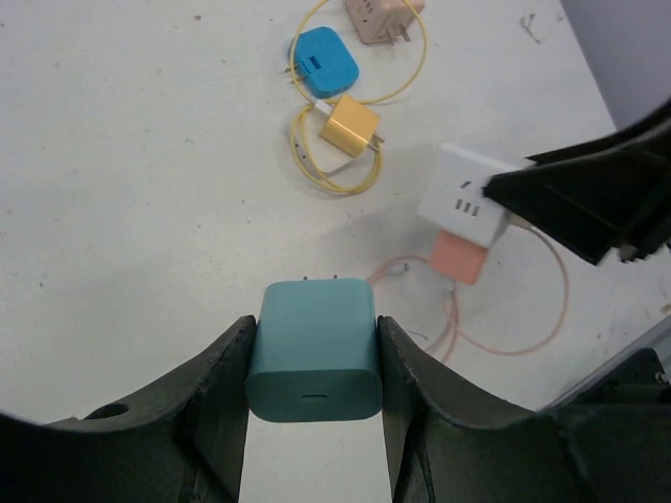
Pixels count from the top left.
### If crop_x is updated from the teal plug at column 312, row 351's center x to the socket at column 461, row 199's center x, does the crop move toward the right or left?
right

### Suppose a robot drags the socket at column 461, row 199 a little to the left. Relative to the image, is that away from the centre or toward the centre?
toward the centre

